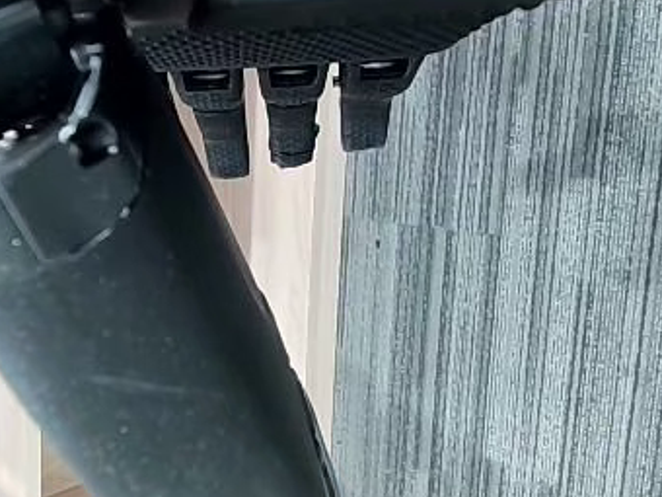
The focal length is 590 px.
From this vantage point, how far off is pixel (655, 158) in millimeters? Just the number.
597
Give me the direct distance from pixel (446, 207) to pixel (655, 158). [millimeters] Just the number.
203
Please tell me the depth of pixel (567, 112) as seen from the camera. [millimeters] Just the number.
631
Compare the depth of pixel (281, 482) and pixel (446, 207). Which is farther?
pixel (446, 207)
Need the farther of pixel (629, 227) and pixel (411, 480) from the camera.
pixel (411, 480)
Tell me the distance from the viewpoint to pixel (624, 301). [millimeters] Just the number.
631
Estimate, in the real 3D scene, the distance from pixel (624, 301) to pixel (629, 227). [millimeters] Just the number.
72
